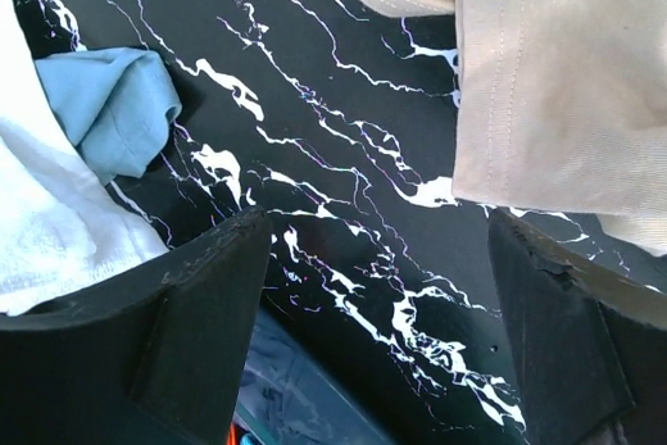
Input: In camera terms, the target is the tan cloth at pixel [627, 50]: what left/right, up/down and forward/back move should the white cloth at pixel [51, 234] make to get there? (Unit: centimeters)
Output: right 23.6; up 6.9; back 10.4
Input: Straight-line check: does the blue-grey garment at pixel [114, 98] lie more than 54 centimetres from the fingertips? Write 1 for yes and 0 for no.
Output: 0
